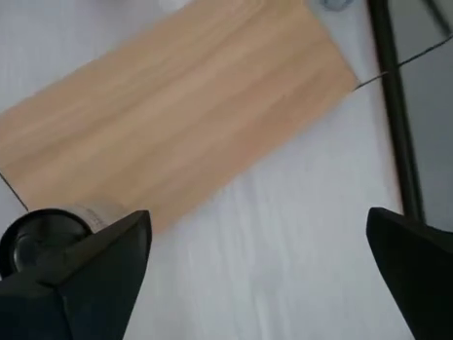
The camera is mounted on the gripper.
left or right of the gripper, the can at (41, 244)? Left.
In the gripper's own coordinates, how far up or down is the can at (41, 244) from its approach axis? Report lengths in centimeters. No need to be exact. Down by 5 cm.
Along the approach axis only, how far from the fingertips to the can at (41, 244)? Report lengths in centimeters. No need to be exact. 6 cm.
